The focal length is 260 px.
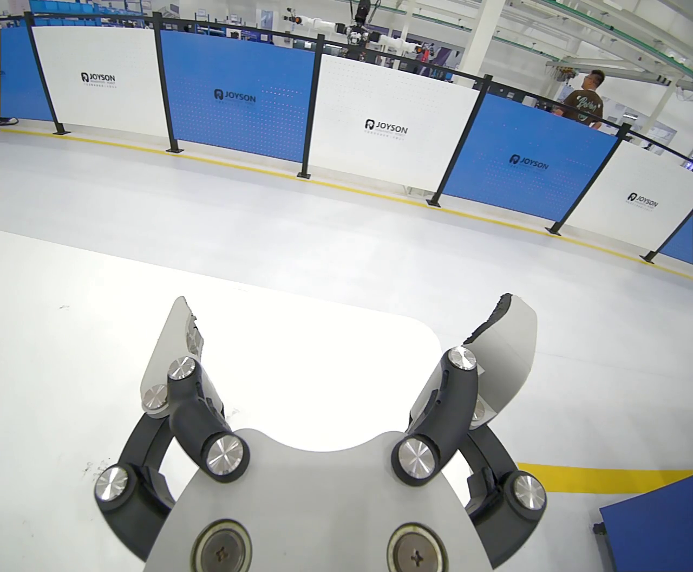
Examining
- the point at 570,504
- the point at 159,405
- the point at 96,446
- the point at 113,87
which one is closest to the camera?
the point at 159,405

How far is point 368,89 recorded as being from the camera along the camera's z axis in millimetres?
2227

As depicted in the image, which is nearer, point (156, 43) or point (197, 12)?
point (156, 43)

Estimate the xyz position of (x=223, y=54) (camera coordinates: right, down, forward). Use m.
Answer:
(-0.936, -1.982, 2.139)

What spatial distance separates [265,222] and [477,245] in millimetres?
1765

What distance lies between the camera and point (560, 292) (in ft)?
6.279

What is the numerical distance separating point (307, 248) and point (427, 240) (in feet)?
3.348

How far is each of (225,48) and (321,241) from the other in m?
1.932

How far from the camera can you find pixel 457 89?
7.116 feet

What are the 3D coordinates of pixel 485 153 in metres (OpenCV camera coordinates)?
(1.497, -1.271, 2.436)

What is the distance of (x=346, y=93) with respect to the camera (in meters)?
2.258

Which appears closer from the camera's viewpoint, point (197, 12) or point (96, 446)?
point (96, 446)

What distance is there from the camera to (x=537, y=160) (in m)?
2.401

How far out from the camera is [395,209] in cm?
241.8

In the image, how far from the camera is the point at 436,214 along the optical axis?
2496 mm

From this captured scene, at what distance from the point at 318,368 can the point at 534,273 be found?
2353 mm

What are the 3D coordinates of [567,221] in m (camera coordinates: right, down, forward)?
(2.609, -0.687, 2.712)

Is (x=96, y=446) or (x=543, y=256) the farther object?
(x=543, y=256)

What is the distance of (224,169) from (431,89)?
2.003 m

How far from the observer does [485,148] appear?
7.925 feet

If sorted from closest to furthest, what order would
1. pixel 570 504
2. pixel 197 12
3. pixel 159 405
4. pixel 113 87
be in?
pixel 159 405, pixel 570 504, pixel 113 87, pixel 197 12

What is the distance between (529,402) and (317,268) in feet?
4.344

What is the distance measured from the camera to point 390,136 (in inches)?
96.20
